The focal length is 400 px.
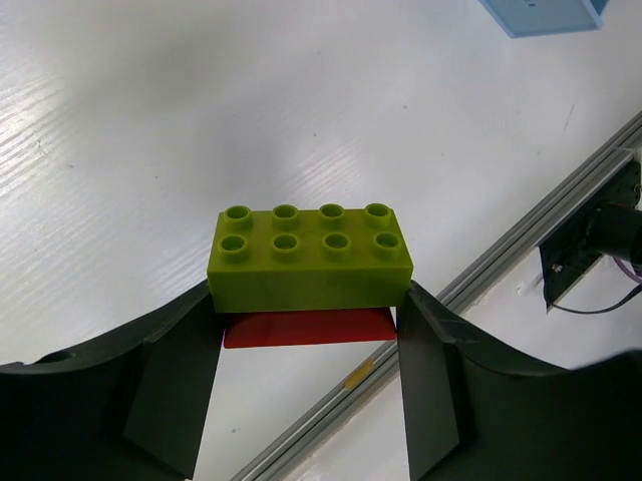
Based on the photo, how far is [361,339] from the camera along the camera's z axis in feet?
0.458

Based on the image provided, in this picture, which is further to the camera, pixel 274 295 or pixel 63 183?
pixel 63 183

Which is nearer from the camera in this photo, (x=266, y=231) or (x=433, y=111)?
(x=266, y=231)

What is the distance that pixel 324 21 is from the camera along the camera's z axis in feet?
0.858

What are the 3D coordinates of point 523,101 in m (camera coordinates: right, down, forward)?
(0.197, -0.139, 0.380)

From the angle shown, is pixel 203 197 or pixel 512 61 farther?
pixel 512 61

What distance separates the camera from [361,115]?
0.299 m

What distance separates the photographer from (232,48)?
0.787 feet

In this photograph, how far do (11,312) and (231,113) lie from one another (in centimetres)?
17.7

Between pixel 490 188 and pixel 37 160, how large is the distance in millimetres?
377

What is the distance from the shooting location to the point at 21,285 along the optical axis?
0.746 ft

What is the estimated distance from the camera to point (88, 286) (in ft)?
0.805

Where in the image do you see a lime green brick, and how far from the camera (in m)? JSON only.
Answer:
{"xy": [312, 256], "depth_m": 0.125}

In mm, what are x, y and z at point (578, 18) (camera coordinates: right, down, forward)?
(188, -165, 285)

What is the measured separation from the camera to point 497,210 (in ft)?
1.368

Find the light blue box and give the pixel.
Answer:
(542, 13)

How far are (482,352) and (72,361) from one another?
0.078 meters

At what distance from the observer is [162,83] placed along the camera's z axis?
228mm

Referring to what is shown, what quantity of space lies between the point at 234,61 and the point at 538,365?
0.238 metres
